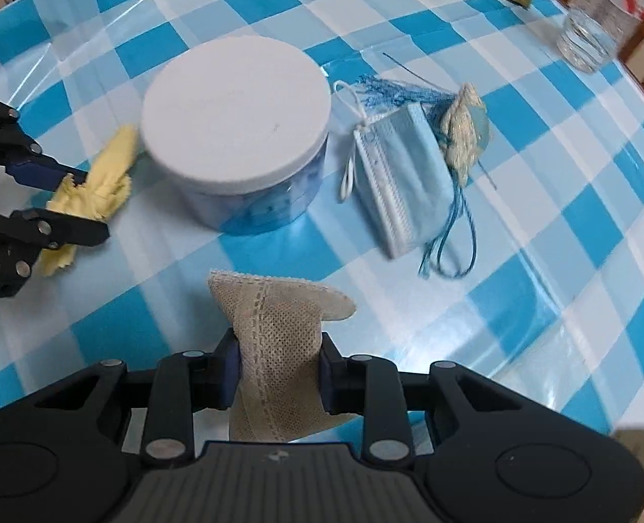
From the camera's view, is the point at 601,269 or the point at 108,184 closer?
the point at 108,184

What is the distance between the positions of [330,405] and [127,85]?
0.289 metres

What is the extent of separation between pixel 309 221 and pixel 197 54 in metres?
0.121

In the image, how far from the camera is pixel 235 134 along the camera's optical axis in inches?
6.56

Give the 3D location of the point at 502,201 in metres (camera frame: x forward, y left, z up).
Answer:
(0.248, -0.131, 0.042)

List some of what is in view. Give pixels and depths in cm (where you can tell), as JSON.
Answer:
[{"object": "tasselled pouch", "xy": [462, 132], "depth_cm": 22.3}, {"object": "yellow cloth", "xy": [98, 188], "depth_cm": 18.1}, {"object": "container", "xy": [236, 137], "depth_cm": 16.6}, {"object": "blue checkered tablecloth", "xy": [572, 219], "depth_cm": 25.0}, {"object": "blue face mask", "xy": [404, 173], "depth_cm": 21.3}, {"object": "beige lace cloth", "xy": [276, 336]}]

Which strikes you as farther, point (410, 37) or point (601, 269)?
point (410, 37)

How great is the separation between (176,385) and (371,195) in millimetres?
172

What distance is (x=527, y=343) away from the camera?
0.726ft

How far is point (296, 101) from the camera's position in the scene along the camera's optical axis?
0.174 m

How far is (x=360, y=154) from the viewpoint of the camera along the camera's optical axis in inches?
8.76

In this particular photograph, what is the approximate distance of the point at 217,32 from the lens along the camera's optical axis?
0.276 metres

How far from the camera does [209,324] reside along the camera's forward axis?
0.211 m

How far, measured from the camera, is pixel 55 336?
0.198 meters

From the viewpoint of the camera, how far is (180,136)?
0.541 ft

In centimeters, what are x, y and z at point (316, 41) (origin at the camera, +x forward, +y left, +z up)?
(27.8, 0.1, 18.2)

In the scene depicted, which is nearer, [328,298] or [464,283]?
[328,298]

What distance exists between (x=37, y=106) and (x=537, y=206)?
0.424m
